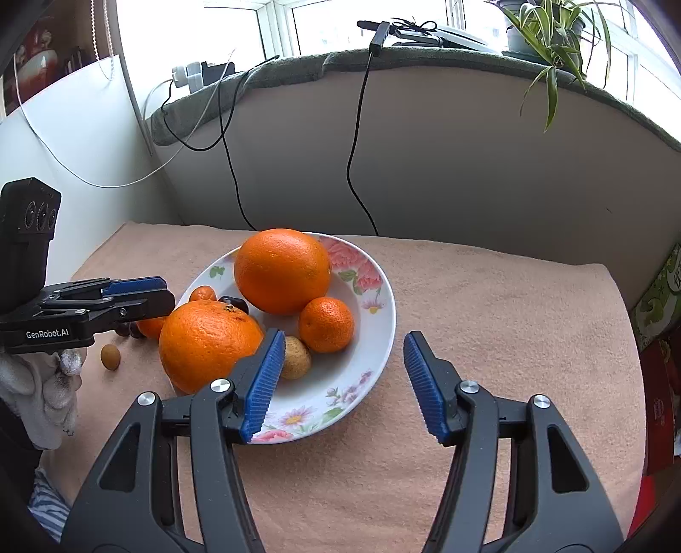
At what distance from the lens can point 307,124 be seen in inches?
13.06

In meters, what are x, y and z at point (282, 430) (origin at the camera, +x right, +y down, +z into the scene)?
(-0.032, 0.088, 0.121)

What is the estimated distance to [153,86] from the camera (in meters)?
0.38

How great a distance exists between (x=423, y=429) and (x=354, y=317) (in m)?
0.09

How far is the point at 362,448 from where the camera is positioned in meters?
0.13

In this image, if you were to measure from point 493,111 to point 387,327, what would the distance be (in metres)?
0.29

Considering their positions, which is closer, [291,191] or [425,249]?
[425,249]

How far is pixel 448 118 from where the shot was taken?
272 mm

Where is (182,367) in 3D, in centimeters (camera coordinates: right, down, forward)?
(-8.7, 5.4, 11.6)

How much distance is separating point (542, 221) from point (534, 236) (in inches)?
1.22

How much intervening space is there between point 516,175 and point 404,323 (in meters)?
0.27

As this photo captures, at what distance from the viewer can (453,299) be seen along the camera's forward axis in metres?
0.20

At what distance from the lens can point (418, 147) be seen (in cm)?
31.2

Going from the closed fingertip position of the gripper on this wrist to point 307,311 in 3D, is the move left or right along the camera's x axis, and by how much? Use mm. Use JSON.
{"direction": "left", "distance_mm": 24}

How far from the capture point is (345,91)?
0.935ft

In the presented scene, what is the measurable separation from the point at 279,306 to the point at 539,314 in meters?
0.21

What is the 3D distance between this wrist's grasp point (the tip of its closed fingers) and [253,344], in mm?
56

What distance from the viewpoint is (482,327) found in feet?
0.58

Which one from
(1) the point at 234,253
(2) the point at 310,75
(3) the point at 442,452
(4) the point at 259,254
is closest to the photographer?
(3) the point at 442,452

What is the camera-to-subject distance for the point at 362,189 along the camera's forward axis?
381 millimetres

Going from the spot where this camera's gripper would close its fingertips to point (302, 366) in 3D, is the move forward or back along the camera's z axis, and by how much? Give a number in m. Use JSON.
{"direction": "forward", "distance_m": 0.027}

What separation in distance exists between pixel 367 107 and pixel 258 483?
0.40 metres

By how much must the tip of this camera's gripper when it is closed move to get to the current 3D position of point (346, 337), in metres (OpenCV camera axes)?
(0.001, 0.007, 0.033)

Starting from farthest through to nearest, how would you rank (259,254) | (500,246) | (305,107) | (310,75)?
1. (500,246)
2. (305,107)
3. (310,75)
4. (259,254)

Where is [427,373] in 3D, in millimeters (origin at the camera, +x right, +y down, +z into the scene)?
(30, 37, 84)

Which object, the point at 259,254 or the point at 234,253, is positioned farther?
the point at 234,253

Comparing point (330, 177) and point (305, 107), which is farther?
point (330, 177)
